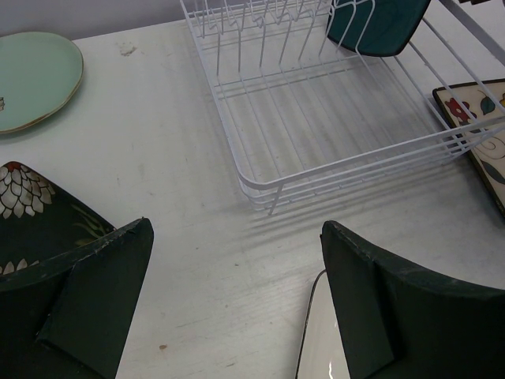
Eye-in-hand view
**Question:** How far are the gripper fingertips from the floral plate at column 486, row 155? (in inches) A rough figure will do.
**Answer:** 15 inches

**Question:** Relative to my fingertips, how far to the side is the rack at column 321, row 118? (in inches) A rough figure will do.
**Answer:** right by 4 inches

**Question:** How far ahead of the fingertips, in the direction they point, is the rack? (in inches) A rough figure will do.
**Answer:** 11 inches

